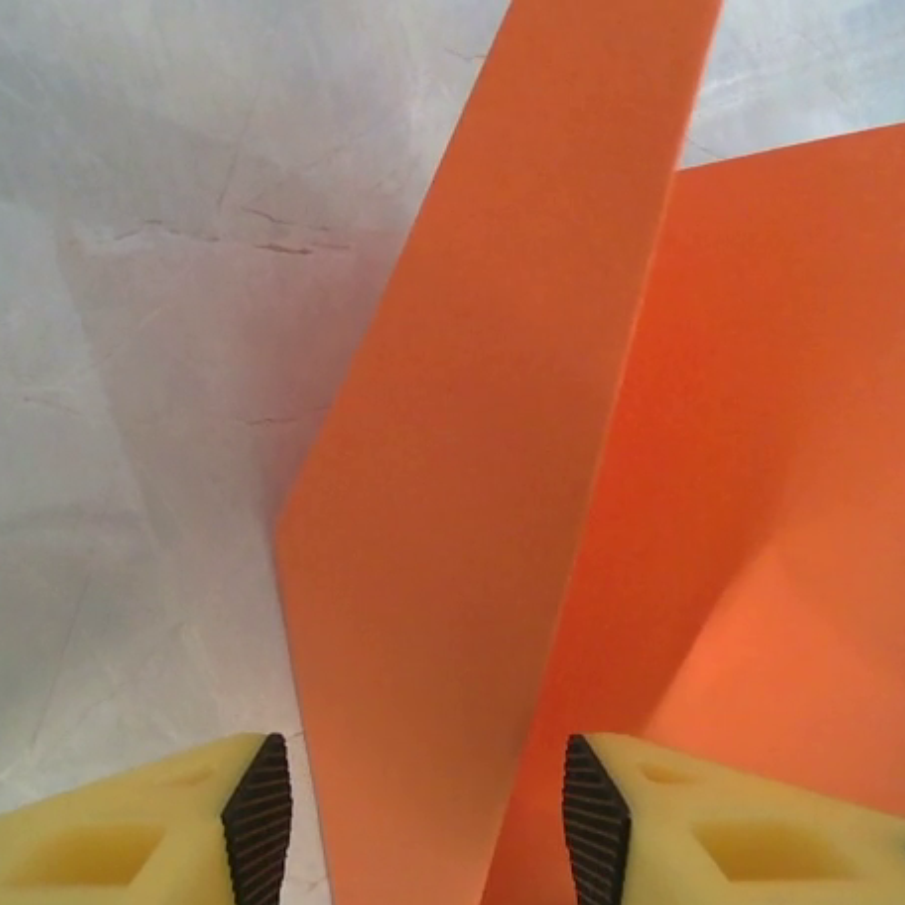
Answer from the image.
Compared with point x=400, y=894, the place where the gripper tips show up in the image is higher.
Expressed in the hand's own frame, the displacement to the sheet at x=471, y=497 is 0.2in right, 0.9in up and 1.0in forward.
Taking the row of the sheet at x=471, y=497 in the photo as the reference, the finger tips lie below it.
